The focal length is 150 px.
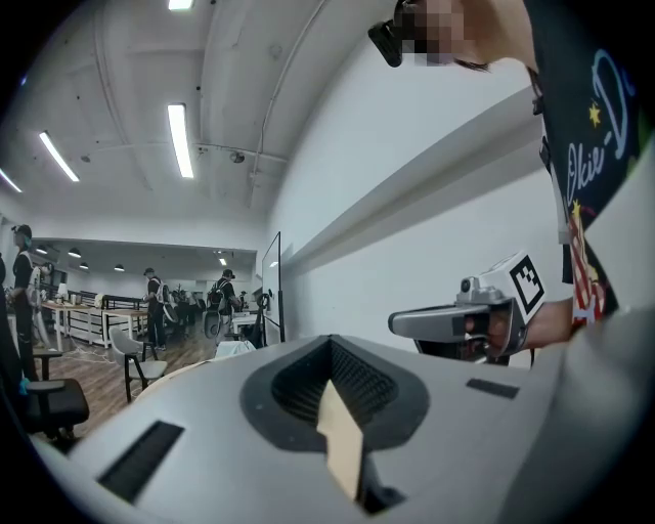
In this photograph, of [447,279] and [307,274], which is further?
[307,274]

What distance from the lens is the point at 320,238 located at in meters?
1.117

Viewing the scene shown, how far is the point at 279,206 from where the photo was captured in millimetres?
2206

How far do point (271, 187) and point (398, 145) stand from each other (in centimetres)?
275.8

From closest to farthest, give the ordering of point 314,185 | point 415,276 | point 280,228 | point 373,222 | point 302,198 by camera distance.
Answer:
point 415,276 → point 373,222 → point 314,185 → point 302,198 → point 280,228

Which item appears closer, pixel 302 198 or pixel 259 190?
pixel 302 198

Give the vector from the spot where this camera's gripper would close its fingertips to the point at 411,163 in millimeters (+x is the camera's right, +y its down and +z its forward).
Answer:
(286, -399, 340)

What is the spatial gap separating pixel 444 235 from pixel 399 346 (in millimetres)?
512

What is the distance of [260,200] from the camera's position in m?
3.025

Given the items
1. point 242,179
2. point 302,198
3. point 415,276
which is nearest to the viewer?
point 415,276

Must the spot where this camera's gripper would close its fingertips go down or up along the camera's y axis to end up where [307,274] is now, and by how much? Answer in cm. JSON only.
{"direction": "down", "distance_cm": 8.4}

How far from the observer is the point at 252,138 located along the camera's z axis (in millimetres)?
1736

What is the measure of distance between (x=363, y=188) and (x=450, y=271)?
1.625 feet

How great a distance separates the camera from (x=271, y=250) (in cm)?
176.2

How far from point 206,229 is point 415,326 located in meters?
3.787

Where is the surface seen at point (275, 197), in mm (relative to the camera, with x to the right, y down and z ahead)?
(-947, -1166, 2597)

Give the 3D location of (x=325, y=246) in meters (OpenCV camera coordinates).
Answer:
(-0.018, -0.123, 1.246)

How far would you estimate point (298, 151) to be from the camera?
1.669 meters

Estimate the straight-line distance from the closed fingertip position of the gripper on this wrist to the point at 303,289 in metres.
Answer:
1.561

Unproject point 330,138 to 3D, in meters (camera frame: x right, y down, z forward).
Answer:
(0.014, -0.919, 0.977)

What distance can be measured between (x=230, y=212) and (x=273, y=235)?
61.92 inches

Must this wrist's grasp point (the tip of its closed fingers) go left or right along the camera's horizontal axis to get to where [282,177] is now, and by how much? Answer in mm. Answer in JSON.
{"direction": "left", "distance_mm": 731}

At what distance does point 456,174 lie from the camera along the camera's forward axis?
0.435m

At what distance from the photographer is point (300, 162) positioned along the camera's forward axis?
5.064 feet

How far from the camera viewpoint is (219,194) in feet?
9.087

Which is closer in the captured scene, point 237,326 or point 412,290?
point 412,290

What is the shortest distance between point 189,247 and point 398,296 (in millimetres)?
3737
